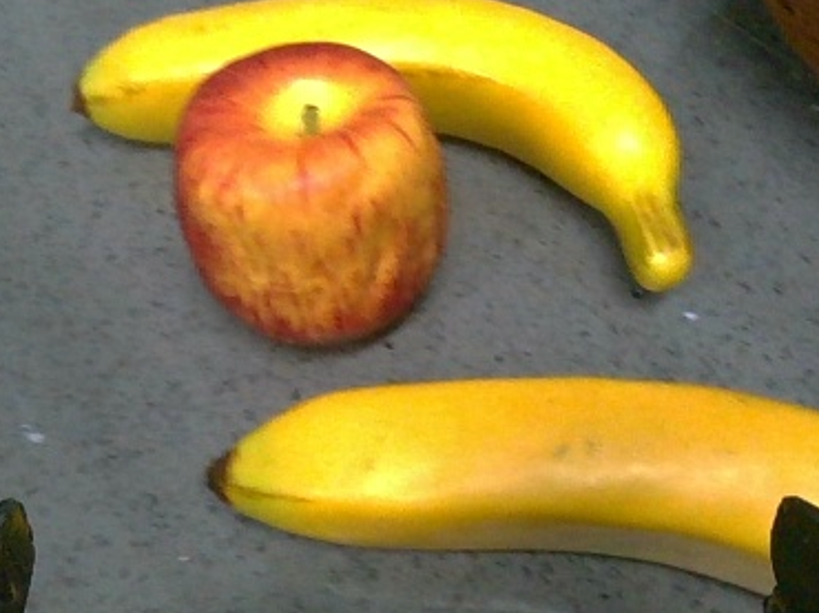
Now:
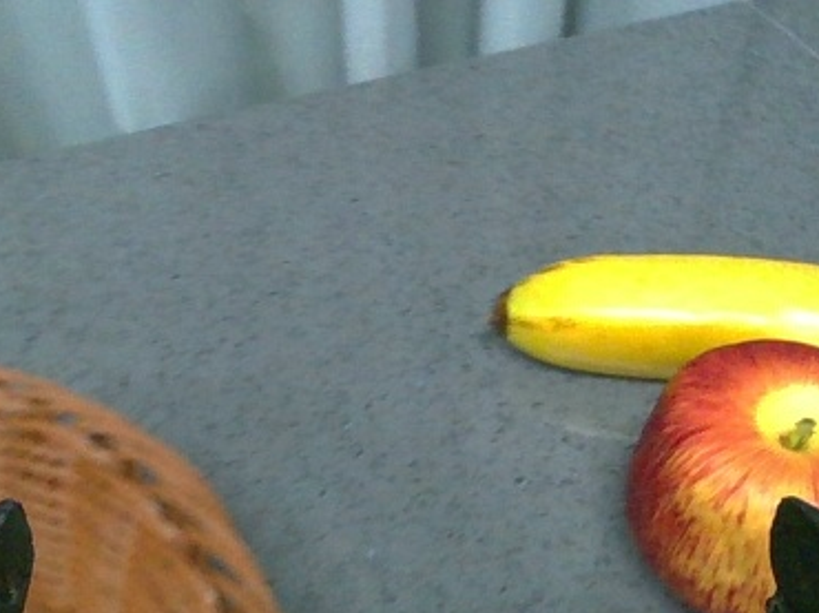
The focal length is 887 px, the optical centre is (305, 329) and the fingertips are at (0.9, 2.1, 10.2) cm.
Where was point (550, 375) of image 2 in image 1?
[149, 154]
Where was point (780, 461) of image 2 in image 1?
[273, 147]
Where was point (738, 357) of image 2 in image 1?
[249, 65]
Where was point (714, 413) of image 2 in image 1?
[215, 116]
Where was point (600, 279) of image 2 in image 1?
[163, 39]
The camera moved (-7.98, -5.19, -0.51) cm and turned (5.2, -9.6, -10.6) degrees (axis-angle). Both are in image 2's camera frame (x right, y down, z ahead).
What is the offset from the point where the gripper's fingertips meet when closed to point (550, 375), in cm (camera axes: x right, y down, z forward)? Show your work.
Same point in image 1: (149, 154)
Lens distortion: small
Corrected for the turn = (149, 154) rotated by (-5.2, 9.6, 10.6) degrees = (326, 226)
Shift in x = 326 - 550 = -224 px
Pixels from centre = 326 - 305 = 21 px
Depth = (focal length * move right - pixels from centre * move ahead) / shift = (887 * (-7.98) - 21 * (-0.51)) / (-224) = (-7078.26 - (-10.71)) / (-224) = -7067.55 / (-224) = 31.6 cm
Right of the camera = (x - centre x) * depth / focal length = (550 - 305) * 31.6 / 887 = 8.7 cm
Down from the camera = (y - centre y) * depth / focal length = (375 - 329) * 31.6 / 887 = 1.6 cm
From the fingertips = (right, down, depth) - fingertips = (8.7, 1.6, 31.6) - (0.9, 2.1, 10.2) = (7.8, -0.5, 21.4) cm
Between the fingers? no
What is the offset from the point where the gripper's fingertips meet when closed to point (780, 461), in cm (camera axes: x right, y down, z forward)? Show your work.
Same point in image 1: (273, 147)
Lens distortion: small
Corrected for the turn = (273, 147) rotated by (-5.2, 9.6, 10.6) degrees = (448, 239)
Shift in x = 448 - 780 = -332 px
Pixels from centre = 448 - 305 = 143 px
Depth = (focal length * move right - pixels from centre * move ahead) / shift = (887 * (-7.98) - 143 * (-0.51)) / (-332) = (-7078.26 - (-72.93)) / (-332) = -7005.33 / (-332) = 21.1 cm
Right of the camera = (x - centre x) * depth / focal length = (780 - 305) * 21.1 / 887 = 11.3 cm
Down from the camera = (y - centre y) * depth / focal length = (461 - 329) * 21.1 / 887 = 3.1 cm
From the fingertips = (right, down, depth) - fingertips = (11.3, 3.1, 21.1) - (0.9, 2.1, 10.2) = (10.4, 1.0, 10.9) cm
Between the fingers? no
